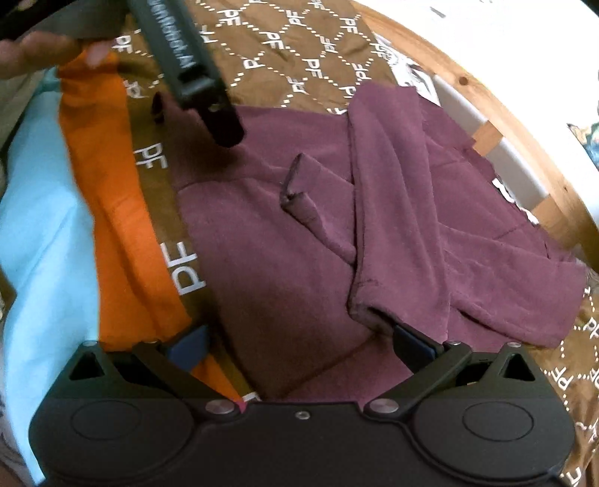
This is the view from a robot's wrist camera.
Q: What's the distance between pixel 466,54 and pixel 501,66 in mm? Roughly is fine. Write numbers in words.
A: Eighty-five millimetres.
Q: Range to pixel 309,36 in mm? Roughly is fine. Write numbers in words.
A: Three hundred thirty-one millimetres.
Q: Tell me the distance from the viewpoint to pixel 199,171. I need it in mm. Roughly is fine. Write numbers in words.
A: One hundred eighty-four millimetres.
